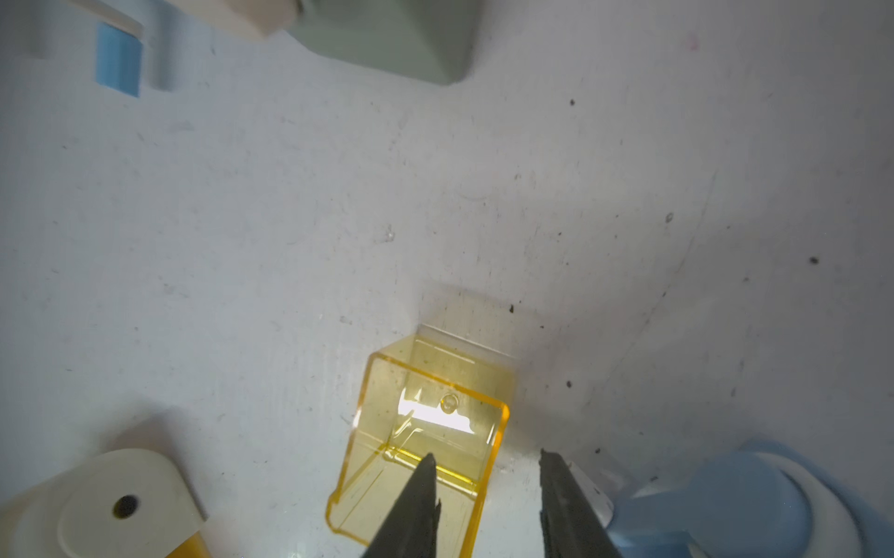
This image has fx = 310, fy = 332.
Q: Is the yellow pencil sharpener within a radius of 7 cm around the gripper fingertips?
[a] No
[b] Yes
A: [b] Yes
